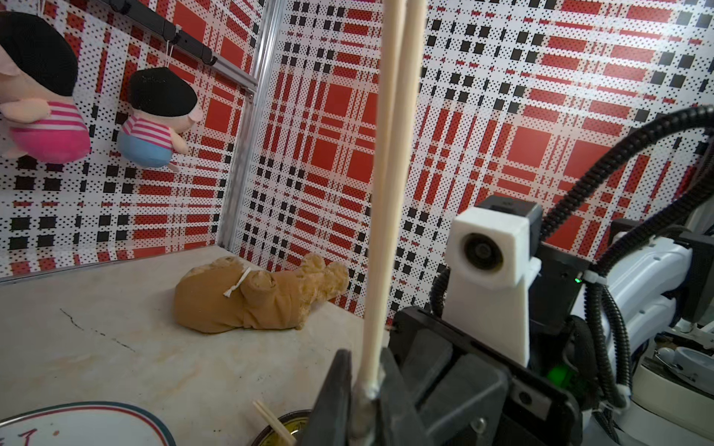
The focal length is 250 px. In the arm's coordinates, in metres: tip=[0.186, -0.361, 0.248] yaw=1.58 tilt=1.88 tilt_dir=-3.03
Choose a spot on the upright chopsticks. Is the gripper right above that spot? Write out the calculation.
Upright chopsticks: pixel (389, 154)
Where the gripper would land: below the image
Error right in the image ≈ -0.014 m
Error up in the image ≈ -0.031 m, after correcting for the viewing angle (in raw pixels, the point is above the landing spot)
Image right, in the arm's axes = (cos(yaw), sin(yaw)) = (cos(1.58), sin(1.58)) = (-0.009, 1.000)
Image up, in the arm's axes = (-sin(yaw), cos(yaw)) = (-1.000, -0.009)
Move = error right * image right + error up * image up = -0.014 * (-0.009, 1.000) + (-0.031) * (-1.000, -0.009) = (0.031, -0.014) m
Goal = tip + move = (0.186, -0.361) + (0.031, -0.014) = (0.217, -0.375) m
Distance to move = sqrt(0.031^2 + (-0.014)^2) = 0.034 m
Lined up (within 0.02 m)? 0.034 >= 0.02, so no
